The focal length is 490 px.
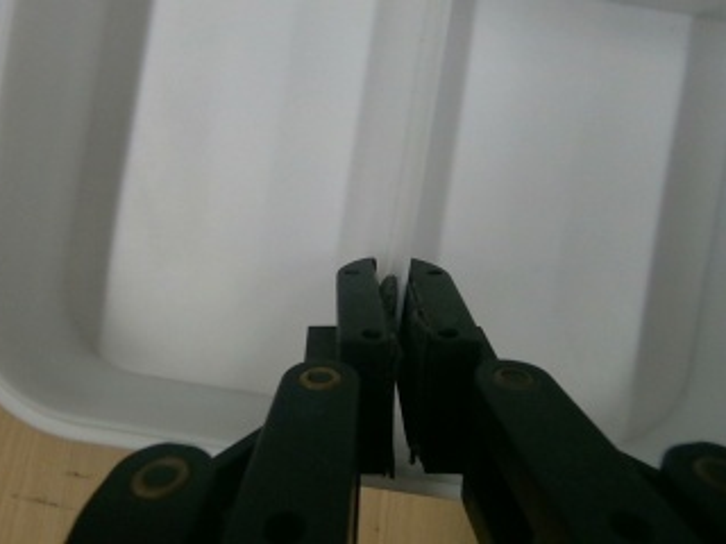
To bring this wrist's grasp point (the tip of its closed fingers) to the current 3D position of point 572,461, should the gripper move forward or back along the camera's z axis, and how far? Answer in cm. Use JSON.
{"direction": "back", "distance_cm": 5.6}

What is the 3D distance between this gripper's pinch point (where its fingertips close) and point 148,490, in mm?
68

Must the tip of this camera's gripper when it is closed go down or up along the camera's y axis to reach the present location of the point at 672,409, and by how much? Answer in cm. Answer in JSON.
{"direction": "down", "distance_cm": 4.3}

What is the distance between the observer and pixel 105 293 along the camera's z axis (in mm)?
169

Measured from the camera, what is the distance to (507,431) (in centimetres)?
6.3

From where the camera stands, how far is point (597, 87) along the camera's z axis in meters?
0.18

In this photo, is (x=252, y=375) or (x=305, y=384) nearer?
(x=305, y=384)

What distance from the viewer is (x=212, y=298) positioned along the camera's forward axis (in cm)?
17.2

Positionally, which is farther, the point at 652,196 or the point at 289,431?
the point at 652,196

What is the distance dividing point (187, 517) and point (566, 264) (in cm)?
16.4

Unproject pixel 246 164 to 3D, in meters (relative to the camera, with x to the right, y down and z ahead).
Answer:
(-0.042, -0.039, 0.175)

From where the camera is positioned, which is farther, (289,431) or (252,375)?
(252,375)

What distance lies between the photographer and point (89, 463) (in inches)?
11.24

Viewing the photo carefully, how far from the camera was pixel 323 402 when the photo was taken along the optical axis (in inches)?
2.69

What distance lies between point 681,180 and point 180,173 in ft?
0.60

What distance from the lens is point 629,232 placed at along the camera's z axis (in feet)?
0.61

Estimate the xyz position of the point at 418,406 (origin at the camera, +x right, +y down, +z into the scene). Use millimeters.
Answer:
(9, 23, 83)

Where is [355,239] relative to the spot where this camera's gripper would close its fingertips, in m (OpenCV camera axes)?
(-0.007, -0.019, 0.059)

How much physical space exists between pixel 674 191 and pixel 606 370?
2.77 inches

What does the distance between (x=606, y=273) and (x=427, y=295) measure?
0.12m

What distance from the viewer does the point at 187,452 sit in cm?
6.0

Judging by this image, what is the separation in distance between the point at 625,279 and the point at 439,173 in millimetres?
79

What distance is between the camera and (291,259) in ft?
0.57

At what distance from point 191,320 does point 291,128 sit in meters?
0.08

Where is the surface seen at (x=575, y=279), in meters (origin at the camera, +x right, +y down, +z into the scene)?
(0.077, 0.003, 0.183)
